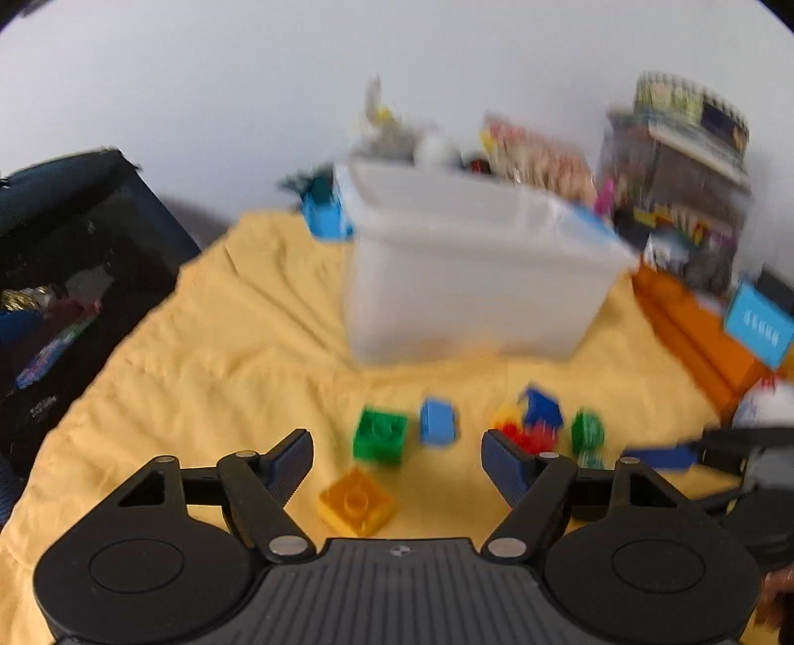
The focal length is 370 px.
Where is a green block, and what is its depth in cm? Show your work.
Pixel: (378, 439)
Edge pixels: (356, 432), (404, 441)
Apparent size = √((404 - 356)² + (441 - 432)²) = 49 px
Actual size ≈ 2.9 cm
Depth = focal length · actual size / apparent size = 370 · 2.9 / 49 = 21.9 cm
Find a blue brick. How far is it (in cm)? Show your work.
Pixel: (436, 415)
Edge pixels: (420, 421), (454, 421)
Apparent size = 454 - 420 = 34 px
Actual size ≈ 2.3 cm
Depth = focal length · actual size / apparent size = 370 · 2.3 / 34 = 25.0 cm
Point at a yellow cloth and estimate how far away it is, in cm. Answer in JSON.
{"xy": [243, 359], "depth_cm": 26.4}
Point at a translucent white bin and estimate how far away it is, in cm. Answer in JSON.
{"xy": [461, 265], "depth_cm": 24.9}
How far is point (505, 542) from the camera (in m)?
0.061
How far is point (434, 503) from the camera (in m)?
0.203
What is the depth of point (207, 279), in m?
0.334
